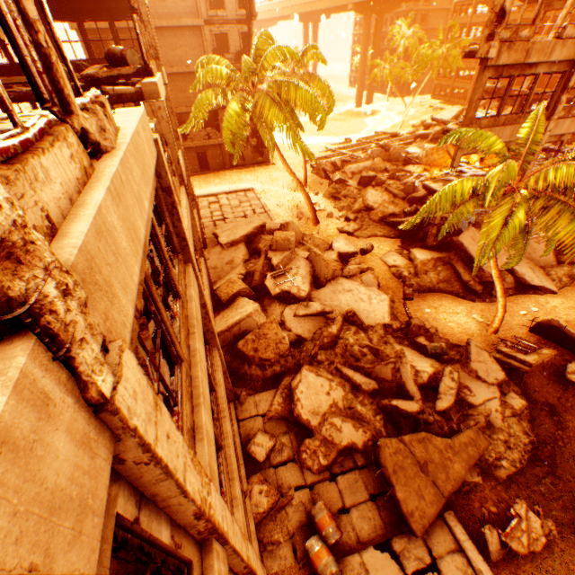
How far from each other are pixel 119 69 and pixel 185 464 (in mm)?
10860

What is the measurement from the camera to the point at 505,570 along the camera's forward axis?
284 inches

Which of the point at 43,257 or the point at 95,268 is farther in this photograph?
the point at 95,268

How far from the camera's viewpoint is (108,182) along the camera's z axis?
2070mm

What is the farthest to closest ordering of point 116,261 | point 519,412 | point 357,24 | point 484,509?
point 357,24 > point 519,412 > point 484,509 > point 116,261

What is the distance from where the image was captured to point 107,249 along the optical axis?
5.75 ft

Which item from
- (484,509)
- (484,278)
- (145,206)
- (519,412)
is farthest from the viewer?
(484,278)

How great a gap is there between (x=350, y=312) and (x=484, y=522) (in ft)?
24.8

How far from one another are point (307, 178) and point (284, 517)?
89.3ft

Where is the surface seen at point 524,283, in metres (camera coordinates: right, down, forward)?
(12.01, -0.21, 14.59)

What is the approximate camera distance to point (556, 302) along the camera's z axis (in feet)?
46.4

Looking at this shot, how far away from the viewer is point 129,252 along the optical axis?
7.16ft

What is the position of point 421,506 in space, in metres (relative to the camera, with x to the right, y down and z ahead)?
(3.58, 5.84, 7.67)

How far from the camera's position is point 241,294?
12500 millimetres

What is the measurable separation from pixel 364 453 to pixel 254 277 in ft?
28.5

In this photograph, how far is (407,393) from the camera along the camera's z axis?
10148mm

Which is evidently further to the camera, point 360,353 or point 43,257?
point 360,353

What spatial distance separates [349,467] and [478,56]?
15929mm

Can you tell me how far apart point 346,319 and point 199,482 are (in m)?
10.9

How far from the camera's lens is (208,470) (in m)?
3.32

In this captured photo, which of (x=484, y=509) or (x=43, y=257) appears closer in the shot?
(x=43, y=257)

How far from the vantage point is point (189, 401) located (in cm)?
369

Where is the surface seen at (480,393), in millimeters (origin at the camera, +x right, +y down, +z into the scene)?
(7201, 3978, 10742)
